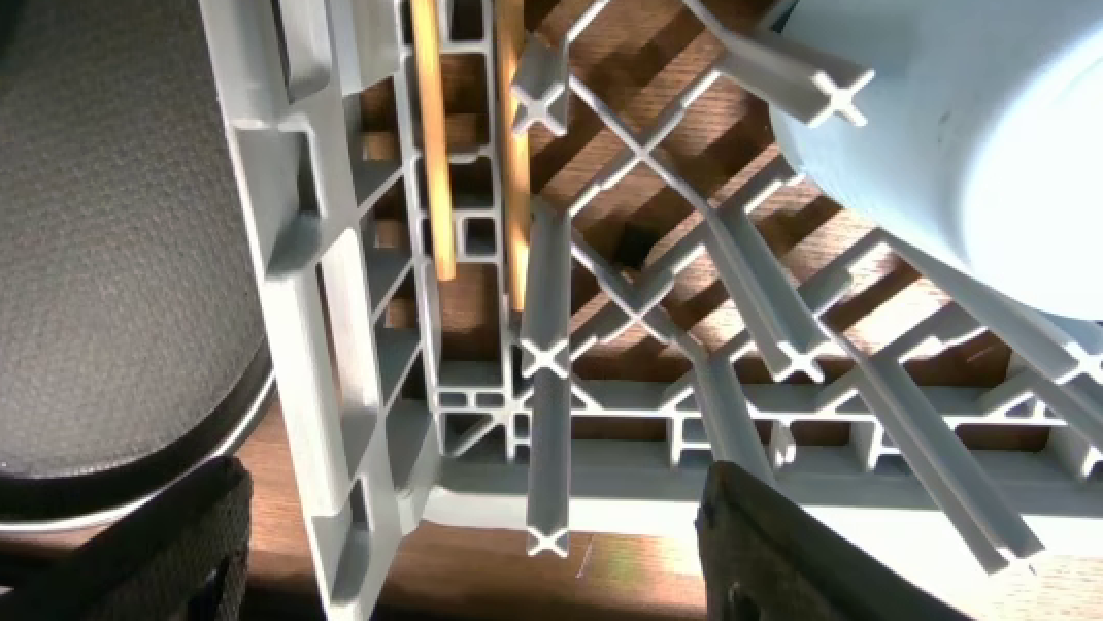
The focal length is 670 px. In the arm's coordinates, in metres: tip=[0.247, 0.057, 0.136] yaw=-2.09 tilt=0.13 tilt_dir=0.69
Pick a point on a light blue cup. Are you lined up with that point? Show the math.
Light blue cup: at (992, 108)
Going straight down, the gripper lands at: (521, 212)
Gap right in the image: about 0.079 m
Gap up in the image: about 0.050 m
Image right, in the arm's axes = (cos(yaw), sin(yaw)) = (cos(-2.09), sin(-2.09)) = (-0.496, -0.868)
Image up, in the arm's axes = (-sin(yaw), cos(yaw)) = (0.868, -0.496)
Move = gap right * image right + gap up * image up = 0.079 * (-0.496, -0.868) + 0.050 * (0.868, -0.496) = (0.004, -0.093) m
Target = tip + move = (0.247, 0.057) + (0.004, -0.093) = (0.251, -0.036) m
Distance to move = sqrt(0.004^2 + (-0.093)^2) = 0.093 m
Lined up (within 0.02 m)? 0.093 >= 0.02, so no
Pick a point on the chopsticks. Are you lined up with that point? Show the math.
Chopsticks: at (429, 85)
Going straight down, the gripper lands at: (521, 212)
Gap right in the image: about -0.028 m
Gap up in the image: about 0.038 m
Image right, in the arm's axes = (cos(yaw), sin(yaw)) = (cos(-2.09), sin(-2.09)) = (-0.496, -0.868)
Image up, in the arm's axes = (-sin(yaw), cos(yaw)) = (0.868, -0.496)
Move = gap right * image right + gap up * image up = -0.028 * (-0.496, -0.868) + 0.038 * (0.868, -0.496) = (0.047, 0.005) m
Target = tip + move = (0.247, 0.057) + (0.047, 0.005) = (0.294, 0.062) m
Distance to move = sqrt(0.047^2 + 0.005^2) = 0.047 m
Lined up (within 0.02 m)? 0.047 >= 0.02, so no
